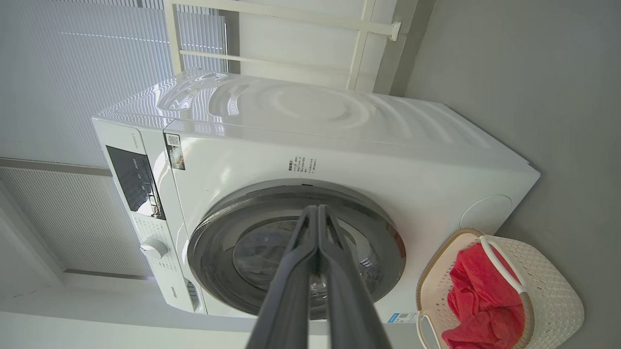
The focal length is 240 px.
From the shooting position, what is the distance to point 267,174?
420 millimetres

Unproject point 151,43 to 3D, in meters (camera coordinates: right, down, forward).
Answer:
(-0.723, -0.595, 1.066)

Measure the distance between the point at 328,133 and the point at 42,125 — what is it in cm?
176.2

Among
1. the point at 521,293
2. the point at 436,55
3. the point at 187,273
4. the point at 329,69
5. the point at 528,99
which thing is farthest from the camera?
the point at 329,69

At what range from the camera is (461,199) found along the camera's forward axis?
17.82 inches

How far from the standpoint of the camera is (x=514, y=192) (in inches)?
17.52

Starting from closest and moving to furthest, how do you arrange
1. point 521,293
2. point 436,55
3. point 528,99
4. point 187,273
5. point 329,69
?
point 521,293
point 528,99
point 187,273
point 436,55
point 329,69

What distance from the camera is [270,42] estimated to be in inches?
42.39

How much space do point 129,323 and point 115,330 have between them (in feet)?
0.29

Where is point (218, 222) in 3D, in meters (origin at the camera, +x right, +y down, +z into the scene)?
(-0.164, 0.091, 0.432)

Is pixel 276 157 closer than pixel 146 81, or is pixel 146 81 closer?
pixel 276 157

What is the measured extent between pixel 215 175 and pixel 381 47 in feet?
3.33

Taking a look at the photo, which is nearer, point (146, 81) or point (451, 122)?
point (451, 122)

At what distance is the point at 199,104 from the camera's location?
476 mm

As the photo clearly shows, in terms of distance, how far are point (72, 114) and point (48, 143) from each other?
0.30 metres

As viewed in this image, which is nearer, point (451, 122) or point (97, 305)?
point (451, 122)

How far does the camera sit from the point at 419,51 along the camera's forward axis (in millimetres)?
955

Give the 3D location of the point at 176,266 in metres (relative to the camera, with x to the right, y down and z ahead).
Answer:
(-0.324, 0.232, 0.578)

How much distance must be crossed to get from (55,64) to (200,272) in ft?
4.55

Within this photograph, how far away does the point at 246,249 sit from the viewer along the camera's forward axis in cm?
53.1

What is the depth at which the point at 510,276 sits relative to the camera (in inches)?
13.19

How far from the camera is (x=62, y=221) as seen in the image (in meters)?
1.60

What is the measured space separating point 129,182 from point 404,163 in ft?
1.66
